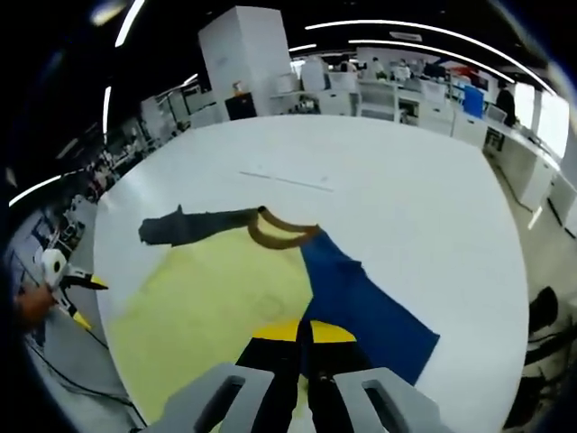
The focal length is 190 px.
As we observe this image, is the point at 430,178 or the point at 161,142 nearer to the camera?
the point at 430,178

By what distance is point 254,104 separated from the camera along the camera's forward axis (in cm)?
227.5

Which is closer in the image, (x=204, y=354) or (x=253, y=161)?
(x=204, y=354)

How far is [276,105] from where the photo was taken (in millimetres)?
2436

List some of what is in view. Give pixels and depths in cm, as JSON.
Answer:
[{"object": "blue sleeve", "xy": [365, 307], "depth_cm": 20.1}]

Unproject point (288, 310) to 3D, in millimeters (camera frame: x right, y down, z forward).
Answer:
(-11, 96, 218)

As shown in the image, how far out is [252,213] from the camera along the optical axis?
35.9 centimetres

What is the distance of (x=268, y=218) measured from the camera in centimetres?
34.0

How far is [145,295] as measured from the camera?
0.26 meters

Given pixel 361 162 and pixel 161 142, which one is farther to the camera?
pixel 161 142

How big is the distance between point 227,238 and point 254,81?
278.3cm

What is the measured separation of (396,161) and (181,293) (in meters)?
0.56

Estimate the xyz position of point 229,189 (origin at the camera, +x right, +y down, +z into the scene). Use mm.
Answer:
(-173, -105, 450)

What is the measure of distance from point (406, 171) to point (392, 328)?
1.202ft

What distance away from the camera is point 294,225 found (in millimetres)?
322

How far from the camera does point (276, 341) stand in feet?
0.27

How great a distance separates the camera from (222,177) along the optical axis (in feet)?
1.68

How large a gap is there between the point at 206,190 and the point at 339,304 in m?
0.45
